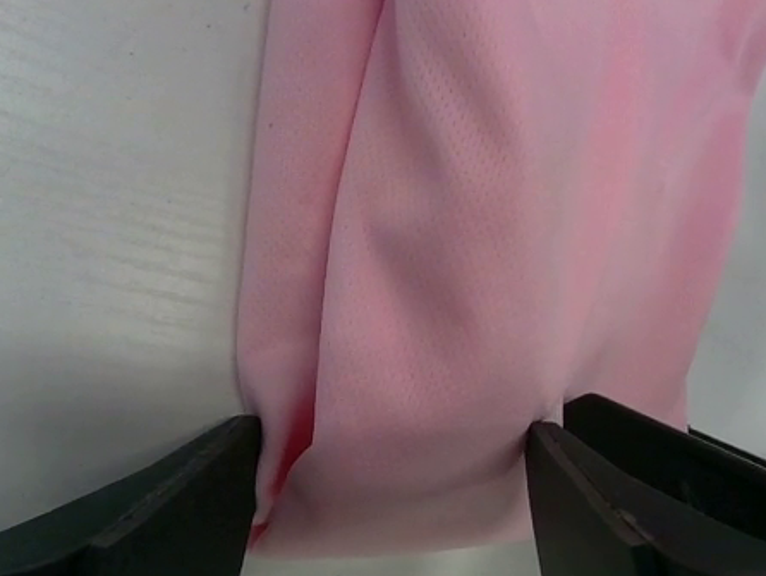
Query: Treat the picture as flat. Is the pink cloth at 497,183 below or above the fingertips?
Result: above
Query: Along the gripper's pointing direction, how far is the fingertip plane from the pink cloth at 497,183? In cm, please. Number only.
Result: 2.7
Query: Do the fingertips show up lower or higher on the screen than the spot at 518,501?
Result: higher
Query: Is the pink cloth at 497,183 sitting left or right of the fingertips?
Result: right
